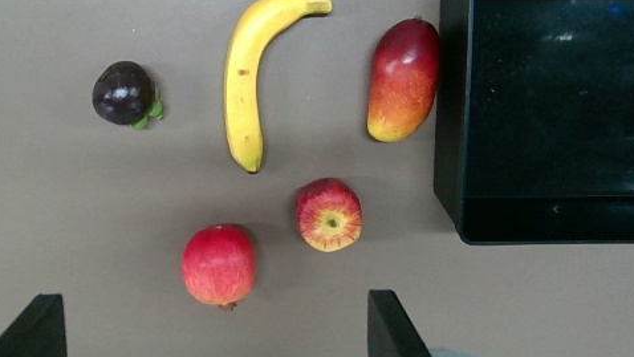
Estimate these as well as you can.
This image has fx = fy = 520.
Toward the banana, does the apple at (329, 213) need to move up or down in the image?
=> Up.
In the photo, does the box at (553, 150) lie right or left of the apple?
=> Right.
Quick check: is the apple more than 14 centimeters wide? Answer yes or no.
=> No.
